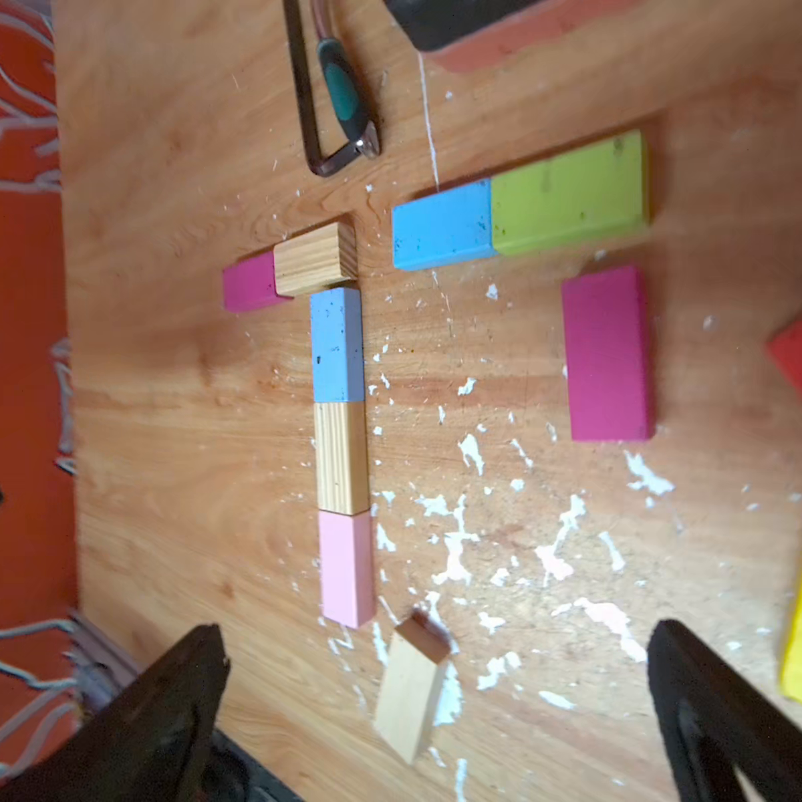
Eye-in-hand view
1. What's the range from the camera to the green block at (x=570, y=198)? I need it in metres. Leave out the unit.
0.18
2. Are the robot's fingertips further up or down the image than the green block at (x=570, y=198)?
down
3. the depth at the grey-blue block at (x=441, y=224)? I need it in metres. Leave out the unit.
0.21
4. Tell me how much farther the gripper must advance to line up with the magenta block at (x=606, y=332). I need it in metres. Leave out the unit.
0.10
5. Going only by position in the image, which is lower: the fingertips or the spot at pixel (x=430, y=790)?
the spot at pixel (x=430, y=790)
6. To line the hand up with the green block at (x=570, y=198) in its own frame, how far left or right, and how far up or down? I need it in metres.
0.05 right, 0.07 up
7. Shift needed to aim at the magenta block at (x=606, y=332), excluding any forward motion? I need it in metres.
0.06 right, 0.03 up
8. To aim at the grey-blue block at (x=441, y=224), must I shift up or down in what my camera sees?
up
